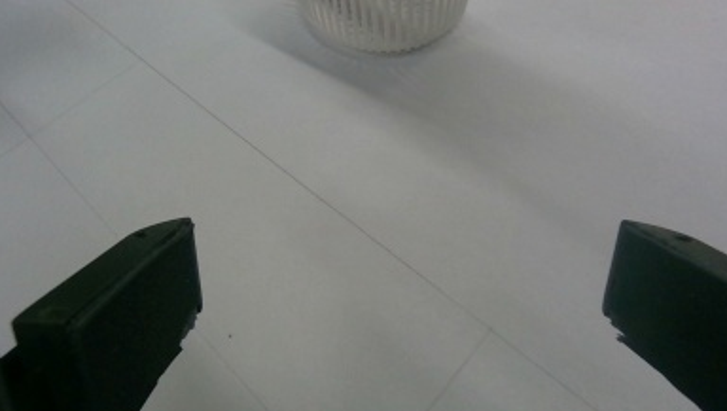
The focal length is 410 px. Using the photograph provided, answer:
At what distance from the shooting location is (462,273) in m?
0.201

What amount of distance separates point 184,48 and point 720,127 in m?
0.352

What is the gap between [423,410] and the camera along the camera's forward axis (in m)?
0.173

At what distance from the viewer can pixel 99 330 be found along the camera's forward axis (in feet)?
0.196

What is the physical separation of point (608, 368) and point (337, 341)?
118 mm

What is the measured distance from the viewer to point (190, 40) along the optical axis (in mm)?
315

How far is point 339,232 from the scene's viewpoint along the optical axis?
219 mm

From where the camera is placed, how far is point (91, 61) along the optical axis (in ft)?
1.030

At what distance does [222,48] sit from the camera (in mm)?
306

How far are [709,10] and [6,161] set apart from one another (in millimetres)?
474

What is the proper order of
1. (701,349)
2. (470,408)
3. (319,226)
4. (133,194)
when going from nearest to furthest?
1. (701,349)
2. (470,408)
3. (319,226)
4. (133,194)

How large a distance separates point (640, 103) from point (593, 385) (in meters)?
0.166

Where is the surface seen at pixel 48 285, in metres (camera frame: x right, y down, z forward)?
(-0.171, 0.043, 0.221)

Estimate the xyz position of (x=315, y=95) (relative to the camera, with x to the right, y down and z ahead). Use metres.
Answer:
(-0.032, -0.072, 0.272)

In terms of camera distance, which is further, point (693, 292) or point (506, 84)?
point (506, 84)

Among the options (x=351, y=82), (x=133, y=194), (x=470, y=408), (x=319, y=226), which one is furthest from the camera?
(x=351, y=82)

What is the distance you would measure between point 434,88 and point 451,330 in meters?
0.152

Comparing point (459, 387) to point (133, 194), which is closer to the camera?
point (459, 387)

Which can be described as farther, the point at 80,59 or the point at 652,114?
the point at 80,59

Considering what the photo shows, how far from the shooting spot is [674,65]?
0.253 m

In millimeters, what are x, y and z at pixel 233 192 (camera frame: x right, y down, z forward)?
(-75, -8, 240)

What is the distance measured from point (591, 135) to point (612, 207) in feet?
0.155

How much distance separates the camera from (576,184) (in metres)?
0.219
